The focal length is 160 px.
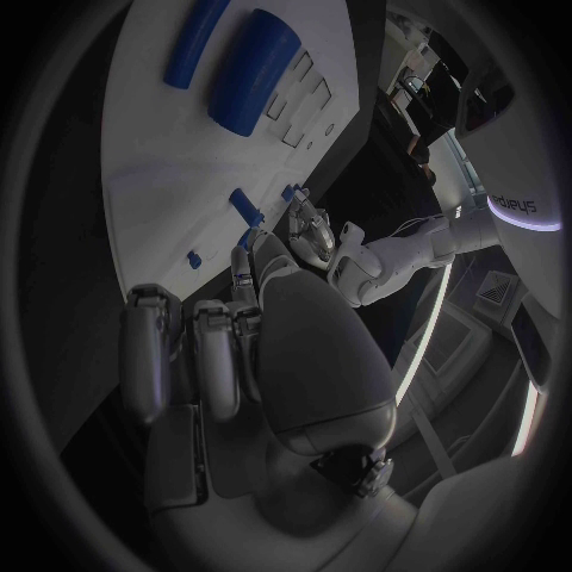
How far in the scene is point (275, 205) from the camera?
0.340 m

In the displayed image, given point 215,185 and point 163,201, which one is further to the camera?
point 215,185

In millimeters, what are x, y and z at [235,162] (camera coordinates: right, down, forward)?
(-50, -105, 148)

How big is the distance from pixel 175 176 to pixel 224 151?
2.17 inches

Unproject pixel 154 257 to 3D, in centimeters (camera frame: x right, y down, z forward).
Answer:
(-12.1, -2.1, 12.3)

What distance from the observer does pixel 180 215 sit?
0.120m

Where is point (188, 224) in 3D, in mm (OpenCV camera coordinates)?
(-91, -47, 137)

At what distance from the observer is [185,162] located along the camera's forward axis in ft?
0.328

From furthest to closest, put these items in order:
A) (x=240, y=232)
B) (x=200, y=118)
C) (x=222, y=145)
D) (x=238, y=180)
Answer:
1. (x=240, y=232)
2. (x=238, y=180)
3. (x=222, y=145)
4. (x=200, y=118)

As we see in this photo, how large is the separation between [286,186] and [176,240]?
23.8 cm

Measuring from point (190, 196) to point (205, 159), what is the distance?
0.098ft

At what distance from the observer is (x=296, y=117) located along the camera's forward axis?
134mm

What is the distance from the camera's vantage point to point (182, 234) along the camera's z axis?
0.455 feet

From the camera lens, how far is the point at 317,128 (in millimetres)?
203

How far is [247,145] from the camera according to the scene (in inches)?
5.62

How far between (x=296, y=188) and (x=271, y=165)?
14.1 cm

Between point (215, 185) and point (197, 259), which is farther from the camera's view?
point (197, 259)

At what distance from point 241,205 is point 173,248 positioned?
0.081 m

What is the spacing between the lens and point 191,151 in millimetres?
98

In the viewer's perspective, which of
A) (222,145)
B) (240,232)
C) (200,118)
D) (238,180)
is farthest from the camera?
(240,232)

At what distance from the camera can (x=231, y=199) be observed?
0.166 metres

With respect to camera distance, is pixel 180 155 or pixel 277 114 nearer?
pixel 180 155

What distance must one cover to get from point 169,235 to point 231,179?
0.075m
